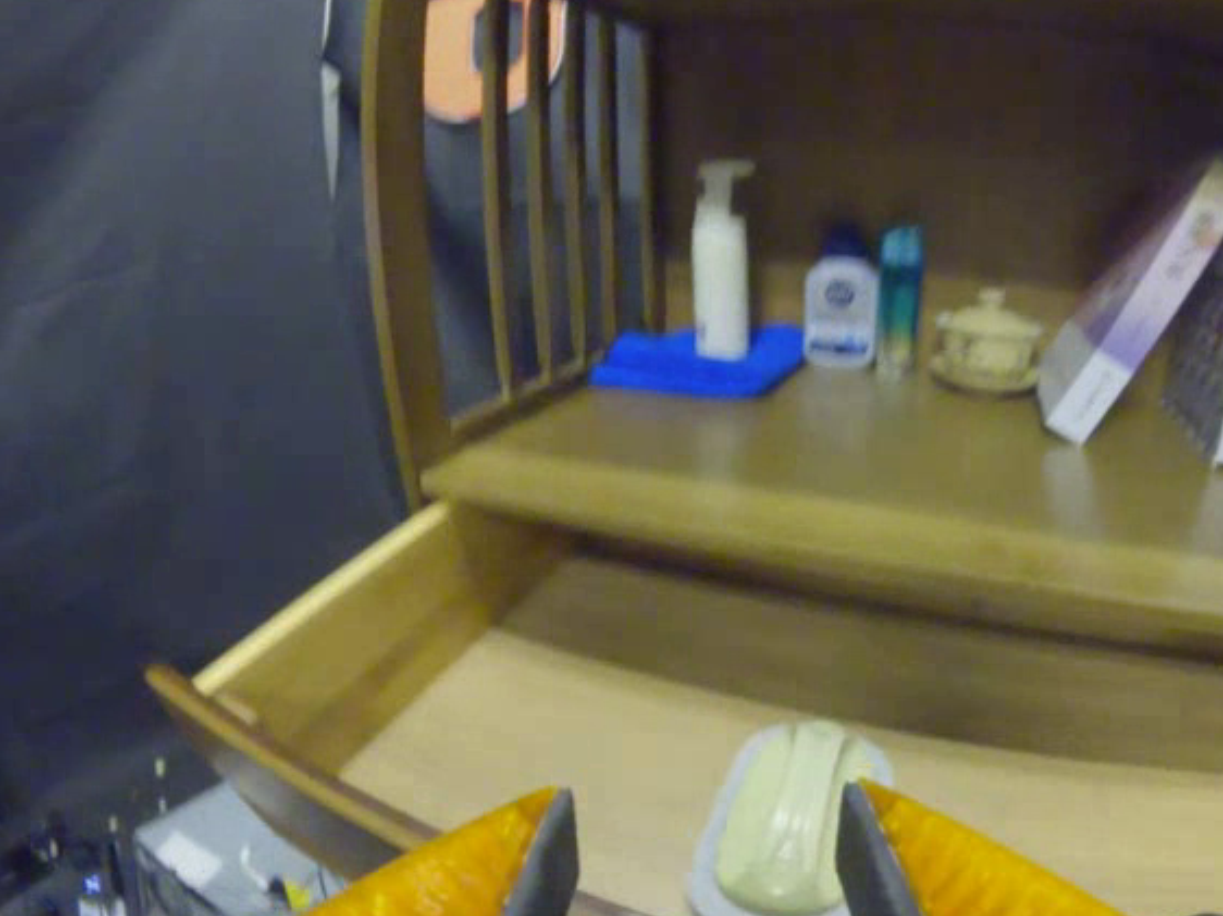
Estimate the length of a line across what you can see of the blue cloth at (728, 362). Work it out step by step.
True size: about 16.3 cm
Edges: (594, 370), (801, 359)
Size in pixels = sqrt((801 - 594)^2 + (370 - 359)^2) = 207 px
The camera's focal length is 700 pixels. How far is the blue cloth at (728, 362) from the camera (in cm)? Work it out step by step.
Depth = focal length * true size / size in pixels = 700 * 16.3 / 207 = 55.1 cm
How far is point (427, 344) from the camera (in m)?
0.368
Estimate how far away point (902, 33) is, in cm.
43.2
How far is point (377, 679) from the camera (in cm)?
33.3
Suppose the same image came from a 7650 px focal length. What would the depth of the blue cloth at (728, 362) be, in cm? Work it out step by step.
Depth = focal length * true size / size in pixels = 7650 * 16.3 / 207 = 602.4 cm
